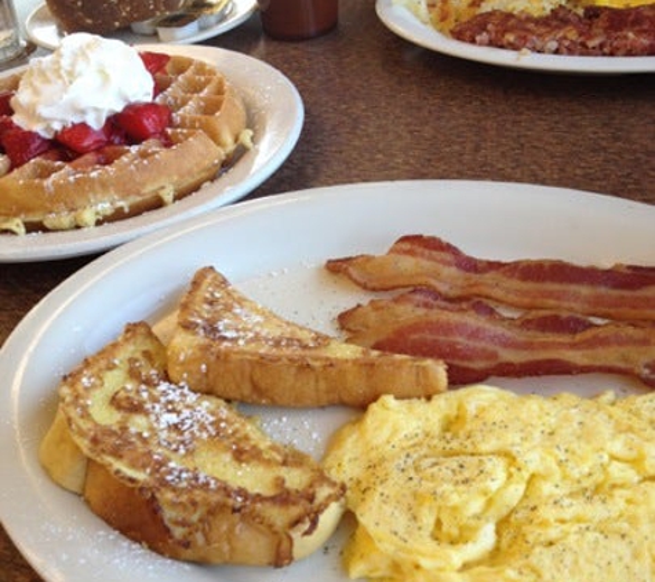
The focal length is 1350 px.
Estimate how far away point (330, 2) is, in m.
0.91
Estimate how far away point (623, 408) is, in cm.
56.0
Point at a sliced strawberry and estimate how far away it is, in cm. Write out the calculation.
Pixel: (144, 120)
Endpoints: (116, 122), (170, 117)
Span in pixels = sqrt((170 - 116)^2 + (122 - 117)^2) = 54 px
Physical span: about 2.9 cm
Distance from the camera = focal length * physical span / span in pixels = 1350 * 2.9 / 54 = 72.5 cm
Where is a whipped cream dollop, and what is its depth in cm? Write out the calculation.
Pixel: (80, 84)
Endpoints: (13, 108), (142, 62)
Span in pixels = sqrt((142 - 13)^2 + (108 - 62)^2) = 137 px
Physical span: about 7.3 cm
Distance from the camera = focal length * physical span / span in pixels = 1350 * 7.3 / 137 = 71.9 cm
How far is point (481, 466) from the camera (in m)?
0.53
